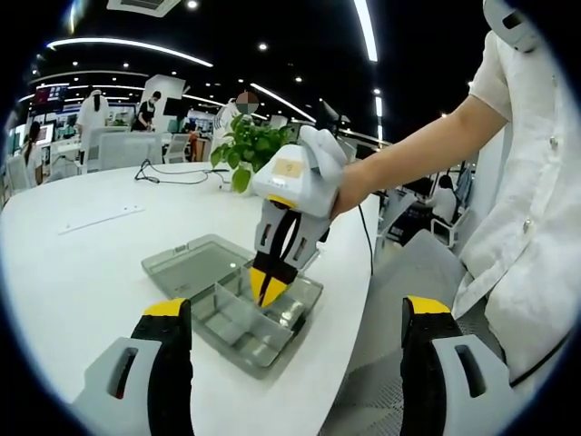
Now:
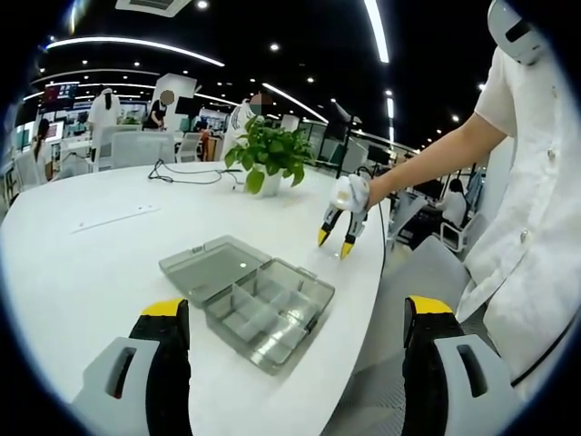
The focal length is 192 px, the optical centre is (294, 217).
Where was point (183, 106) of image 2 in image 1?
[172, 107]
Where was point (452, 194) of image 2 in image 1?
[442, 190]
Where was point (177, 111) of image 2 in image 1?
[165, 112]
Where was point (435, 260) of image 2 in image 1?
[427, 254]
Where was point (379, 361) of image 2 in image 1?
[374, 361]
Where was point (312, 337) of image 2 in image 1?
[301, 338]
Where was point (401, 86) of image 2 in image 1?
[391, 85]
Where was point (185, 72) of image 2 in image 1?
[174, 73]
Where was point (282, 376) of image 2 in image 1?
[270, 379]
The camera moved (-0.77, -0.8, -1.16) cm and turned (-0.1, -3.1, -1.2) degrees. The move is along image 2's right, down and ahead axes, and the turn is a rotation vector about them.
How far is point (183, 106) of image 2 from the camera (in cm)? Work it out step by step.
In image 1: (172, 107)
Lens distortion: too large to triangulate
Depth by eye ~ 270.3 cm
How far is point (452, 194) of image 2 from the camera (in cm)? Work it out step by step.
In image 1: (442, 190)
Lens distortion: too large to triangulate
Depth by eye ~ 194.0 cm
